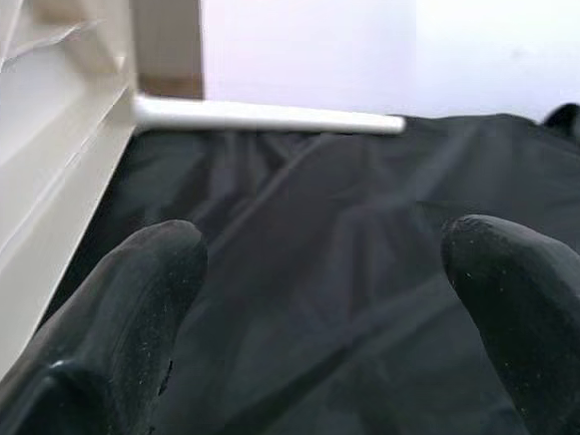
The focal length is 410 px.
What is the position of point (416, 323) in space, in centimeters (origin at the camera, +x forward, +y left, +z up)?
(26.8, -8.4, -7.1)

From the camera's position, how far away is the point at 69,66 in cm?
35.8

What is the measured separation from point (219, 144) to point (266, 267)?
0.861ft

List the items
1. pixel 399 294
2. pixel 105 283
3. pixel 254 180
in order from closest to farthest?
1. pixel 105 283
2. pixel 399 294
3. pixel 254 180

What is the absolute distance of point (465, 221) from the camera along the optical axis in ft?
0.310

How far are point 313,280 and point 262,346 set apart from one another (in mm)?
74

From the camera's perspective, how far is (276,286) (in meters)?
0.293

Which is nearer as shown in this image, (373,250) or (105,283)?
(105,283)

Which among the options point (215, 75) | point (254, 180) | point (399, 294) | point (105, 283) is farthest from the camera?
point (215, 75)

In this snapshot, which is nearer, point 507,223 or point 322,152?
point 507,223

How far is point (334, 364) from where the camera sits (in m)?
0.237

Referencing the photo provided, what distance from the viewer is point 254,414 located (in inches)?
8.15

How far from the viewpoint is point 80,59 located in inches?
14.60

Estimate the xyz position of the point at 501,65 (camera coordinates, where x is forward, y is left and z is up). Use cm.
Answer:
(67.2, -35.5, 25.6)

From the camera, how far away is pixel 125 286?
66mm

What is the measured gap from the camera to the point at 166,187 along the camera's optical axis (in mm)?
415

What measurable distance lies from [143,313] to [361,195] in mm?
376

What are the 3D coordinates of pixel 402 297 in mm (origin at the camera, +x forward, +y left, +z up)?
(290, -81, -58)

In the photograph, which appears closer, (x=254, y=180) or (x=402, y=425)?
(x=402, y=425)

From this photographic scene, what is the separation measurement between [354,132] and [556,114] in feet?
1.270

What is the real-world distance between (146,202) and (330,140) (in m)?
0.281

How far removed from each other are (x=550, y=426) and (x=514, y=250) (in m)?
0.029

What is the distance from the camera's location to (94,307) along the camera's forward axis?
0.202 feet
